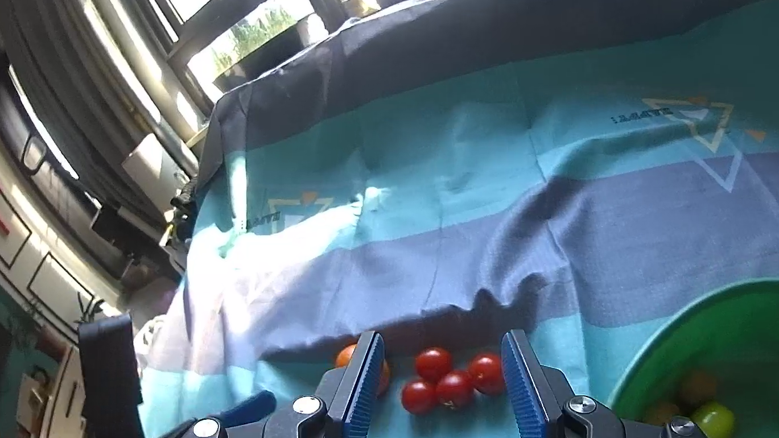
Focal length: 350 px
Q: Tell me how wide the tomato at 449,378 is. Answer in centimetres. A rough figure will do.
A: 3
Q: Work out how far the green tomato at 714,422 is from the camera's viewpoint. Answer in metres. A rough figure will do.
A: 0.13
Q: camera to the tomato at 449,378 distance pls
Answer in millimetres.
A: 238
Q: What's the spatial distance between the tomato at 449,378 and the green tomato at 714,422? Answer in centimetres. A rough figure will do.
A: 18
